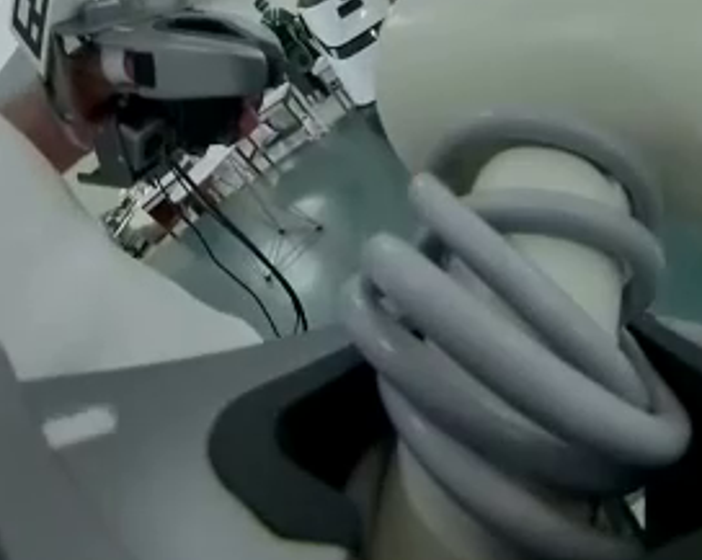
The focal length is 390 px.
The spot at pixel <545, 194> has a depth from the camera of 7.5 cm.
Between the spot at pixel <349, 65> and the spot at pixel <667, 153>, the one lying at greater depth is the spot at pixel <349, 65>.
The spot at pixel <362, 230> appears at a camera distance of 225.7 cm.
In this image, the depth of the spot at pixel <674, 47> is roughly 5.4 cm.
